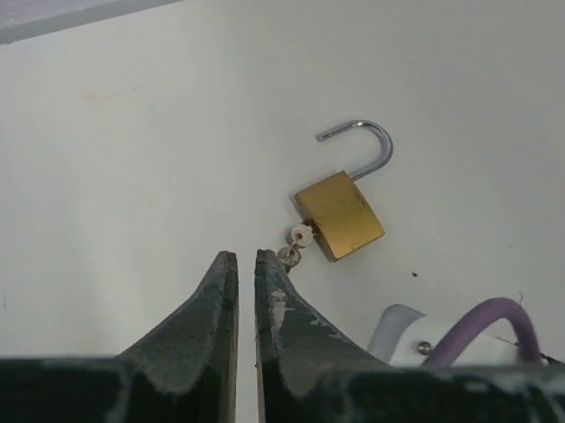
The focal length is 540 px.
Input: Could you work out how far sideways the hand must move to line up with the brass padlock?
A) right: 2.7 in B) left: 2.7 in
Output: A
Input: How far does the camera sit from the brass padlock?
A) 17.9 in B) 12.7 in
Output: A
